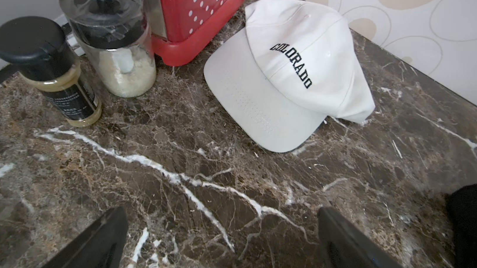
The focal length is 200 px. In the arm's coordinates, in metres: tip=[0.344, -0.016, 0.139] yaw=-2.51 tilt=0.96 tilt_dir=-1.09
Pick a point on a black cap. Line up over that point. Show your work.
Black cap: pixel (29, 43)
Spot straight below the gripper: (194, 214)
Error right in the picture ≈ -0.129 m
Error up in the picture ≈ 0.098 m
Picture right, in the arm's axes = (cos(yaw), sin(yaw)) = (cos(-2.51), sin(-2.51)) = (-0.807, -0.590)
Picture up, in the arm's axes = (-sin(yaw), cos(yaw)) = (0.590, -0.807)
Move = error right · picture right + error up · picture up = -0.129 · (-0.807, -0.590) + 0.098 · (0.590, -0.807) = (0.162, -0.003) m
Target = tip + move = (0.344, -0.016) + (0.162, -0.003) = (0.506, -0.019) m
Length of the move = √(0.162² + (-0.003)²) = 0.162 m
Already lined up (within 0.02 m)? 0.162 ≥ 0.02, so no
